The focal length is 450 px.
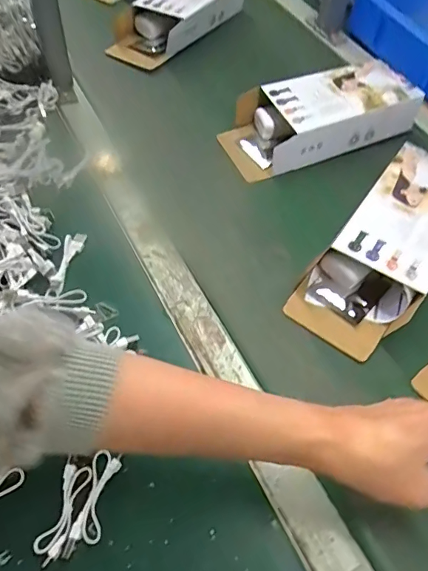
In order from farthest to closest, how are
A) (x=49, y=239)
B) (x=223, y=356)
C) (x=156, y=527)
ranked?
1. (x=49, y=239)
2. (x=223, y=356)
3. (x=156, y=527)

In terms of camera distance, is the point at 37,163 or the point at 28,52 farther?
the point at 28,52

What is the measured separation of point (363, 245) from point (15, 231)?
35.0cm

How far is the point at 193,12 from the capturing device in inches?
26.26

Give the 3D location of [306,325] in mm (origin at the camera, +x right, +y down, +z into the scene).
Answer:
(92, 40, 450)

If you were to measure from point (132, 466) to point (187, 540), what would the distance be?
0.223ft

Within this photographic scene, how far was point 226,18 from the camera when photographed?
2.396 ft

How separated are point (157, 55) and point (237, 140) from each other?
206 mm

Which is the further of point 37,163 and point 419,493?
point 37,163

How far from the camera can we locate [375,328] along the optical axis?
0.45 meters

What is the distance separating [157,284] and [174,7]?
18.91 inches

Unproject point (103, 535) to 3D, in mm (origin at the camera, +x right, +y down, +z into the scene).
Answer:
(-81, 185, 330)

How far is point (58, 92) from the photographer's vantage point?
592mm

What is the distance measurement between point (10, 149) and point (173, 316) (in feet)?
0.94

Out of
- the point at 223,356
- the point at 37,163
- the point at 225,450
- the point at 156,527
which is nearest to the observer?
the point at 225,450

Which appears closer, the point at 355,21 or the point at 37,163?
the point at 37,163

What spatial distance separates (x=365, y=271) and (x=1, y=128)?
0.45 meters

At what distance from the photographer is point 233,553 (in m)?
0.33

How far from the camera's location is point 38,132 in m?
0.53

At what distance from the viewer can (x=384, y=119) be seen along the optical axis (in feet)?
1.86

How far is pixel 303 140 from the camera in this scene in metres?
0.54

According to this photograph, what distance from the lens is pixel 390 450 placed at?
273 millimetres

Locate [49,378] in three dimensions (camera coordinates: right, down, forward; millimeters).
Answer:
(-89, 50, 240)
